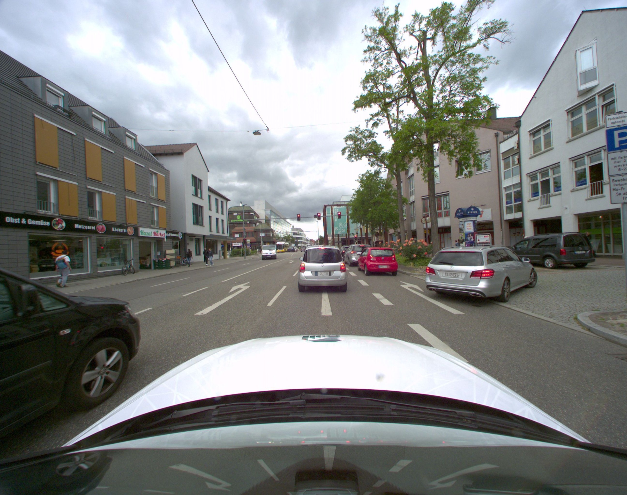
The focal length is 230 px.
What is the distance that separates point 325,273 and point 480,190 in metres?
25.3

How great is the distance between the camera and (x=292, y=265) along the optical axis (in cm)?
1873

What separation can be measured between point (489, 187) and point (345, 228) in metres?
42.6

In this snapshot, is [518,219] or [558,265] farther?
[518,219]

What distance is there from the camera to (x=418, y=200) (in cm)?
3028

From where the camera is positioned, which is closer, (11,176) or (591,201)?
(11,176)

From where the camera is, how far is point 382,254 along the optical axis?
1245 centimetres

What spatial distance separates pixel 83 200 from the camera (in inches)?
539

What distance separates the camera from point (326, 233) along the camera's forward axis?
6558 centimetres

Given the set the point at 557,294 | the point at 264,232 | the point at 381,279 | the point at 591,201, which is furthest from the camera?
the point at 264,232

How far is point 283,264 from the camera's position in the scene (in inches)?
784

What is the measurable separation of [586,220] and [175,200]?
3783 cm

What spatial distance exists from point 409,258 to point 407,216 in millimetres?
18965

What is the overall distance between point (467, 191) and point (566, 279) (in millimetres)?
19511

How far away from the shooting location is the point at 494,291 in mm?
5852

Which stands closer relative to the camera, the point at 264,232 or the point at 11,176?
the point at 11,176

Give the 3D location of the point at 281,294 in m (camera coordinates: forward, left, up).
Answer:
(7.30, 1.13, -1.51)

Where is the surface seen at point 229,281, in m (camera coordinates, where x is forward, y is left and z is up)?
(10.50, 3.95, -1.55)

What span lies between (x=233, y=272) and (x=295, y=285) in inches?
274

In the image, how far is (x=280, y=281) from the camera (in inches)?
398

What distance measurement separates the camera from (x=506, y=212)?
23259 millimetres

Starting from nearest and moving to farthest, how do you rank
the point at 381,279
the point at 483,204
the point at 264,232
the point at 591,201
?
the point at 381,279
the point at 591,201
the point at 483,204
the point at 264,232

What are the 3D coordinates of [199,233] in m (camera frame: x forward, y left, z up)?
(26.91, 13.62, 1.47)
